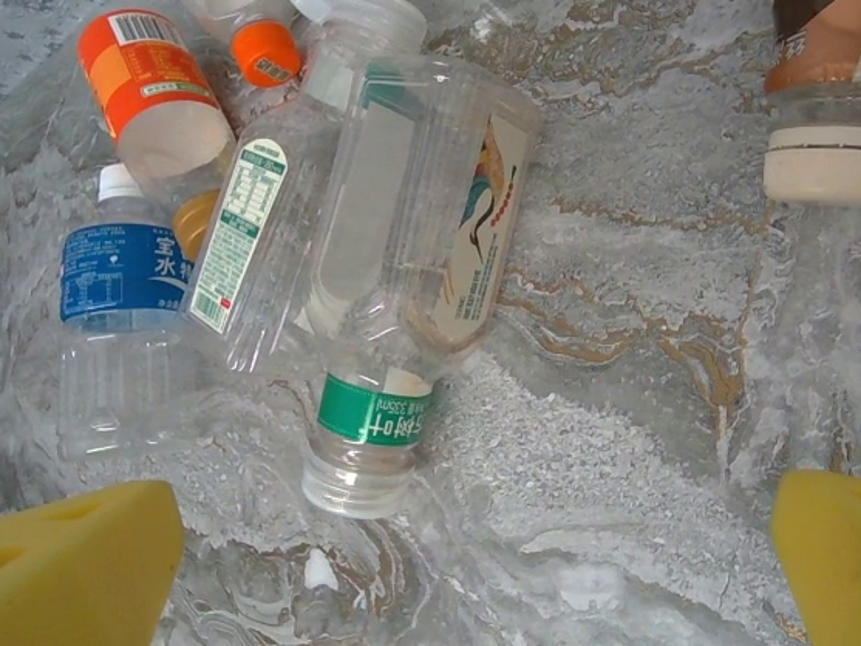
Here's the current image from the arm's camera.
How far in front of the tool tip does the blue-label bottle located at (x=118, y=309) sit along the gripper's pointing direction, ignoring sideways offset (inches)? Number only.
7.7

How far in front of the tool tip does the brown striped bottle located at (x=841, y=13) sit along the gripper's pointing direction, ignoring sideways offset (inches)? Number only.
3.5

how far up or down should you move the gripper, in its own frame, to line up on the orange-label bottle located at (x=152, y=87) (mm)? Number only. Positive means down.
-28

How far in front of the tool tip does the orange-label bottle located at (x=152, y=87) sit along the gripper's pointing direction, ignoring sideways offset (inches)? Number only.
9.9

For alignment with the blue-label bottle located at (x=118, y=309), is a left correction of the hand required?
yes

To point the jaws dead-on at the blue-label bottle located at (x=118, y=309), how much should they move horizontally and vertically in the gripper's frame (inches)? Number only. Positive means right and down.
-7.0, 2.8

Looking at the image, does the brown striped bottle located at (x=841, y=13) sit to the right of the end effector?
yes

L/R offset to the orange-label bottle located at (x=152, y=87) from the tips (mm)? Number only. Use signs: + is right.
-163

